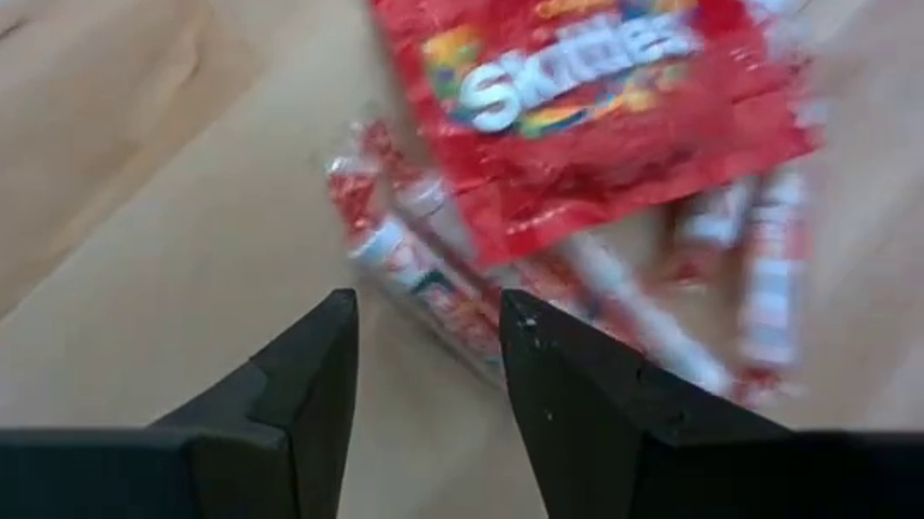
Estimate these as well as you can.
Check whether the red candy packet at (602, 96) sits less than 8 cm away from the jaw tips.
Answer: yep
